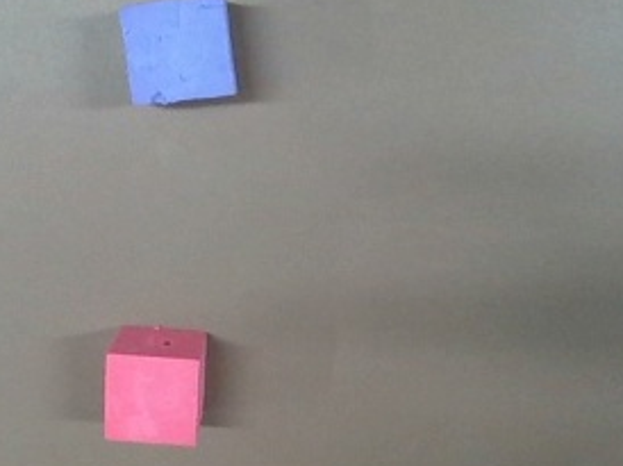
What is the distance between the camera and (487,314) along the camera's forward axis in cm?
61.1

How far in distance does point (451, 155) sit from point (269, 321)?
0.537 ft

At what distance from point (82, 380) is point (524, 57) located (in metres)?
0.366

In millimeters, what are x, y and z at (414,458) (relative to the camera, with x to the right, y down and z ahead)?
(71, 159, 628)

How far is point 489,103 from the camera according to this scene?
58.5 cm

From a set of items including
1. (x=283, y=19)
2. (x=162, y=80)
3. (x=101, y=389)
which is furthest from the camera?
(x=101, y=389)

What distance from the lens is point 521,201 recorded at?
0.598 meters

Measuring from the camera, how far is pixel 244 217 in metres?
0.590

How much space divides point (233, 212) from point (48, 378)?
17.6cm

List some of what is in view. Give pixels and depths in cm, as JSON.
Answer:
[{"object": "pinkish-red cube", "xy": [155, 383], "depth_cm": 54.9}, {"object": "purple-blue cube", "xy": [178, 53], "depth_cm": 51.3}]

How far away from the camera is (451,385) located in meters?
0.619

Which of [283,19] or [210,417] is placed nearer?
[283,19]

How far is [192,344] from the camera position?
1.896 ft

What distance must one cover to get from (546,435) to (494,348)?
2.92 inches

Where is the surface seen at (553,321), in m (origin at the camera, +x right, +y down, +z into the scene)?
(0.162, 0.060, 0.614)

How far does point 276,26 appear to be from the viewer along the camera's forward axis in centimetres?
56.9

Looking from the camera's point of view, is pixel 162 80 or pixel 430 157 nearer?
pixel 162 80

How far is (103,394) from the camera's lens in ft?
1.995
